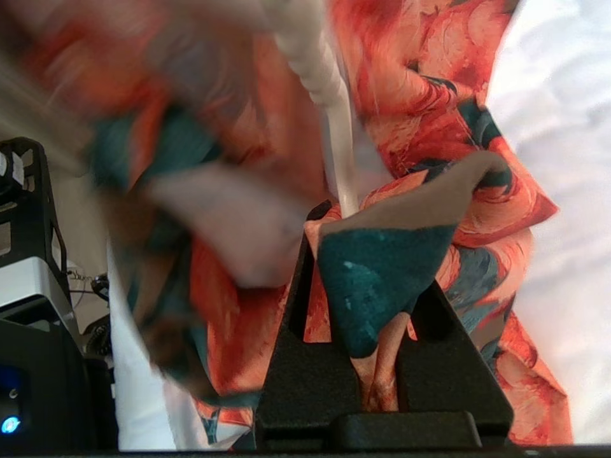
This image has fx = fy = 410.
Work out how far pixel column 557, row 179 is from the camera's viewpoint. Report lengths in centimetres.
35.5 centimetres.
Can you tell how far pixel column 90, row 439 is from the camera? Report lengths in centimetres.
47.8 centimetres.
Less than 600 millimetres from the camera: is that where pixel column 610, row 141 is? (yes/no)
Yes.
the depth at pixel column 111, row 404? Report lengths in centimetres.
51.3 centimetres.
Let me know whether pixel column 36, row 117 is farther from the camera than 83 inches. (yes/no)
No.
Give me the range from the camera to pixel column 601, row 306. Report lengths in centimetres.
30.8 centimetres.
